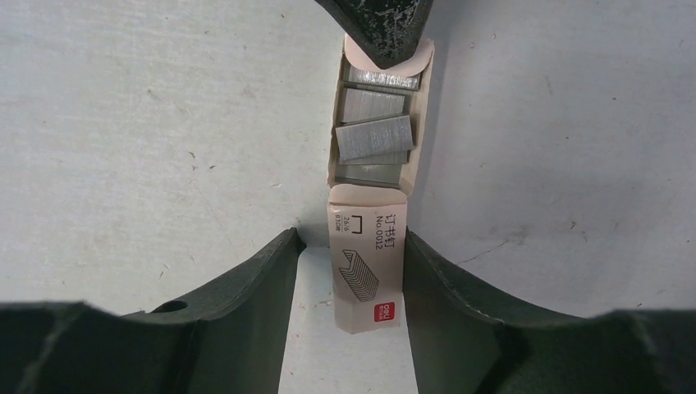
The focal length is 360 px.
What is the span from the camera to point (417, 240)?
12.5 centimetres

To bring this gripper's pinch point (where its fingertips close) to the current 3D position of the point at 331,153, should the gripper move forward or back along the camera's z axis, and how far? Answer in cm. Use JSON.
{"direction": "back", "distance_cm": 2.1}

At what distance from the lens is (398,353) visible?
177 millimetres

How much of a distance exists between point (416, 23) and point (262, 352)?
96mm

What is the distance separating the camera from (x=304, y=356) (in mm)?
176

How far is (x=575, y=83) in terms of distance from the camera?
13.3 cm

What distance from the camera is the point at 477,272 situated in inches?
6.34

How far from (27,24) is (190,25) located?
0.183 ft

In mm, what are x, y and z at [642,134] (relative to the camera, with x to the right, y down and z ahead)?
(117, -25, 140)

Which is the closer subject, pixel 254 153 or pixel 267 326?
pixel 267 326

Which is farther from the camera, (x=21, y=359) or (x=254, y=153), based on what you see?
(x=254, y=153)

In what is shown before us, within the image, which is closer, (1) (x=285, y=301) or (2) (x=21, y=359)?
(2) (x=21, y=359)

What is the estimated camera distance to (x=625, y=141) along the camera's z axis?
141 mm

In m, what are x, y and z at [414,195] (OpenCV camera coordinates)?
(0.026, -0.001, 0.147)

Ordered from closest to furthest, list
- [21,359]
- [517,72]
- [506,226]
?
[21,359], [517,72], [506,226]

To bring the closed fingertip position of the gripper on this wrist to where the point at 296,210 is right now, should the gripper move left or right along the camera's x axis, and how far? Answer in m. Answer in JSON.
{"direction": "left", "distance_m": 0.021}

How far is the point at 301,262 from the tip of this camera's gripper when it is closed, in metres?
0.025

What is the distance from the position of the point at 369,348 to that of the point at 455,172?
0.316 ft

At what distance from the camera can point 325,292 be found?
163mm

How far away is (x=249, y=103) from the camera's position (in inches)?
5.22

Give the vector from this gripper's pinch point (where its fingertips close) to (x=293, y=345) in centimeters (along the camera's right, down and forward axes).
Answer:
(-2.7, 5.6, 2.4)

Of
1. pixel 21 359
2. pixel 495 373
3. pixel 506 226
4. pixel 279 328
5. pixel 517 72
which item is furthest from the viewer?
pixel 506 226

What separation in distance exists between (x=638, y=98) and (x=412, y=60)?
0.094 metres

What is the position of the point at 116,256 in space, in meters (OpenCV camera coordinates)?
(-0.103, 0.026, 0.154)

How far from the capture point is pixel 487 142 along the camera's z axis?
0.459 feet

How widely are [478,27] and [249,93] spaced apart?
8.6 centimetres
